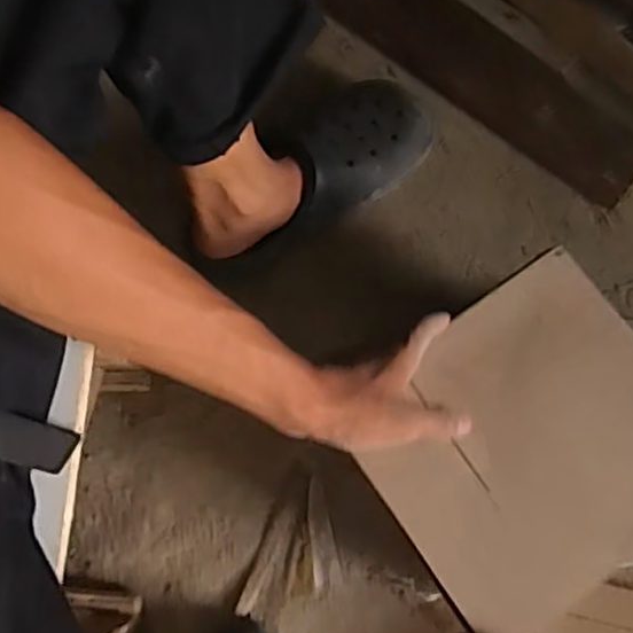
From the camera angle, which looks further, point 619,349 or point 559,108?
point 559,108

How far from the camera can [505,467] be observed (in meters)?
0.51

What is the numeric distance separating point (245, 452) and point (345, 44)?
43.8 cm

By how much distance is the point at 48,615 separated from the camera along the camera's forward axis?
1.347 ft

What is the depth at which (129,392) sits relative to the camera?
28.35 inches

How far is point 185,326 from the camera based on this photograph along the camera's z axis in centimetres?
38.1

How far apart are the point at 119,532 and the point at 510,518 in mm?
379

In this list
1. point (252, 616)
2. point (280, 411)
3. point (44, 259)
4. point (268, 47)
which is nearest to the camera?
point (44, 259)

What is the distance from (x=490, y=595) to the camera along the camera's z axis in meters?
0.50

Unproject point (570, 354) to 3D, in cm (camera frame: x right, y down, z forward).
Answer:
(18.7, 2.7, 52.2)

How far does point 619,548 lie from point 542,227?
33.0 centimetres

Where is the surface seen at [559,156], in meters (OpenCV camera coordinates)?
(0.252, -0.166, 0.717)

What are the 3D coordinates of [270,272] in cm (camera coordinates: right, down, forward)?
(-4.7, -4.7, 73.0)

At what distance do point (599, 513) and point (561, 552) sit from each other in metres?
0.04

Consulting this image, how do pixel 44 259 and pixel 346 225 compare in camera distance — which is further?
pixel 346 225

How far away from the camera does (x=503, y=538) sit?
501 mm

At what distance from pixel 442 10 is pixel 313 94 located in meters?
0.18

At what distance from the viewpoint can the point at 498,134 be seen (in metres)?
0.73

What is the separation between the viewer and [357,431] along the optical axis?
17.41 inches

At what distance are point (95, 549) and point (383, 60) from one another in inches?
22.29

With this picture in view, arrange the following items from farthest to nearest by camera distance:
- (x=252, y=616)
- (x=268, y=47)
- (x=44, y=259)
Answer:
(x=252, y=616)
(x=268, y=47)
(x=44, y=259)

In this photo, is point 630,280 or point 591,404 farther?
point 630,280

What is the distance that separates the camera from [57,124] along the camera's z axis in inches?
14.89
